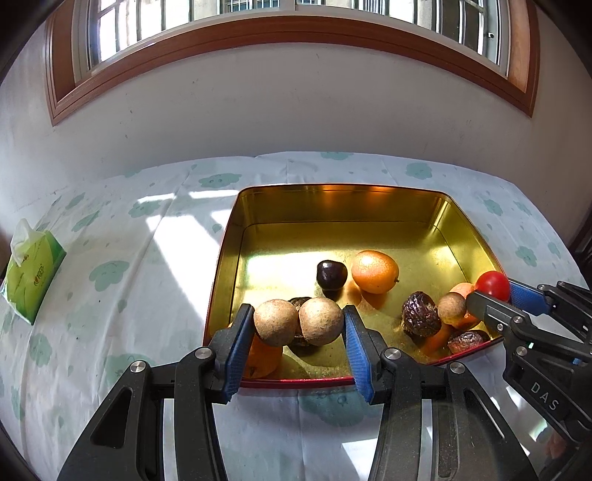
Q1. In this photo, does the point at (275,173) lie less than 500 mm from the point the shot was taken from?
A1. Yes.

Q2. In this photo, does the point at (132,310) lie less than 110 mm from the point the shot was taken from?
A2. No.

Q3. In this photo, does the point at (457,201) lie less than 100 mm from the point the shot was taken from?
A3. No.

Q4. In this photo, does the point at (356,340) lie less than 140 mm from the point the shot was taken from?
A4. Yes.

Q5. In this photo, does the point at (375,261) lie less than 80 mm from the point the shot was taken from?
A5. No.

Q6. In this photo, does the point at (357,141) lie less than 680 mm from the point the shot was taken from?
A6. Yes.

